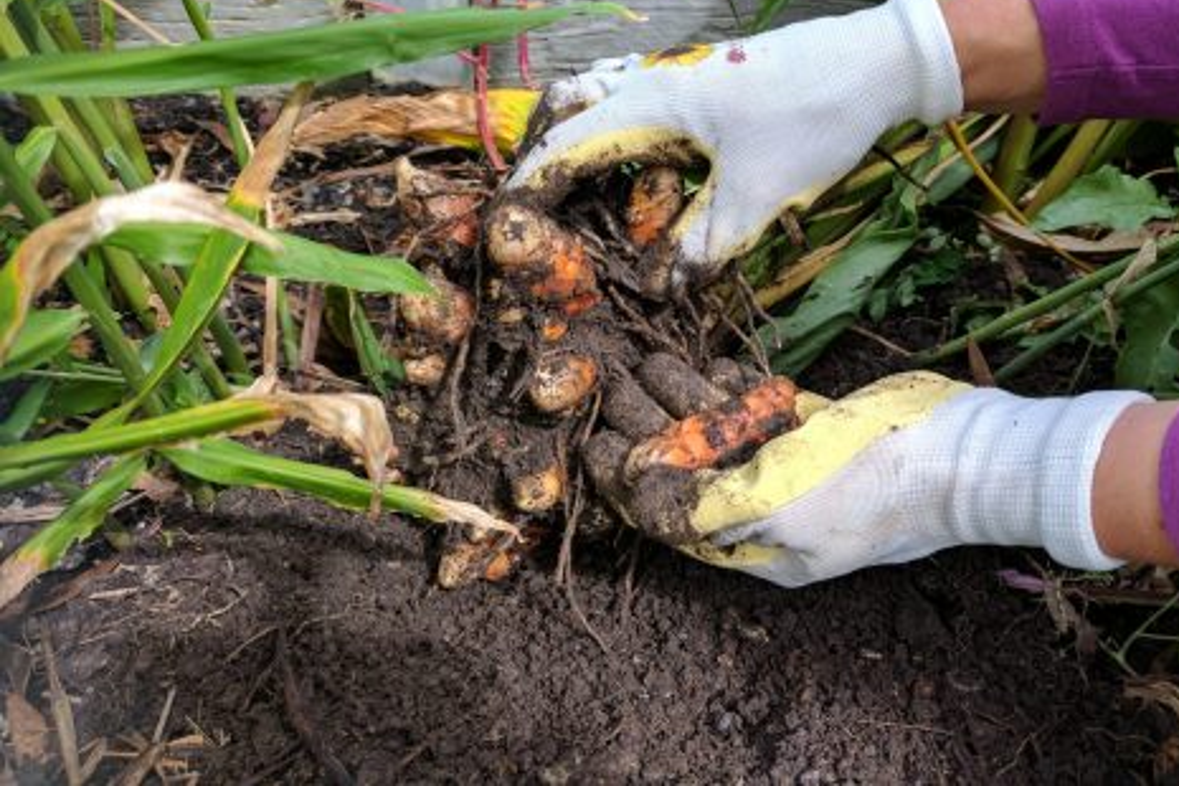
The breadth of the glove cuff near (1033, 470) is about 6.1cm.
